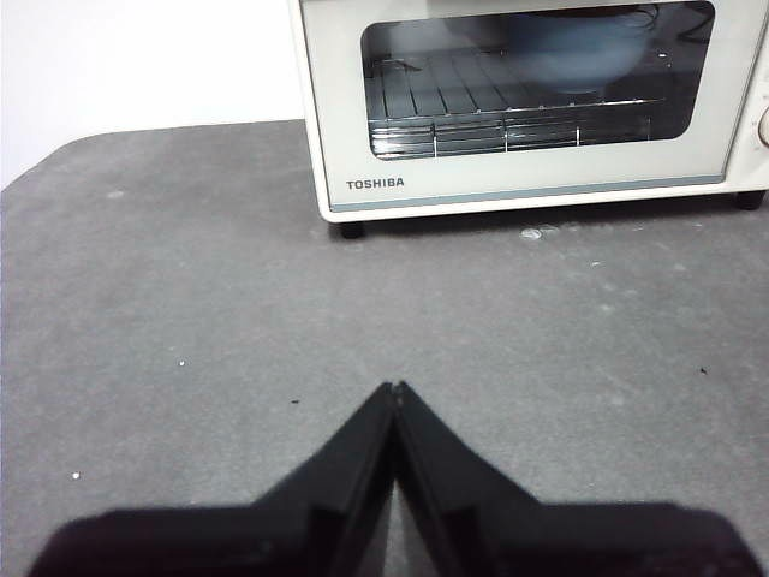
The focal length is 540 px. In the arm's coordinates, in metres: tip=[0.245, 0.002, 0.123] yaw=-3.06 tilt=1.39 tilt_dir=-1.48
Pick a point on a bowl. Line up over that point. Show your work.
Bowl: pixel (576, 52)
Going straight down, the gripper lands: below the picture
Offset right in the picture ≈ 0.117 m
Offset up in the picture ≈ 0.291 m
Picture right, in the arm's axes = (cos(yaw), sin(yaw)) = (cos(-3.06), sin(-3.06)) = (-0.997, -0.082)
Picture up, in the arm's axes = (-sin(yaw), cos(yaw)) = (0.082, -0.997)
Move = offset right × picture right + offset up × picture up = 0.117 × (-0.997, -0.082) + 0.291 × (0.082, -0.997) = (-0.093, -0.300) m
Target = tip + move = (0.245, 0.002) + (-0.093, -0.300) = (0.152, -0.298) m
Distance to move = √((-0.093)² + (-0.300)²) = 0.314 m
Already lined up (within 0.02 m)? 0.314 ≥ 0.02, so no
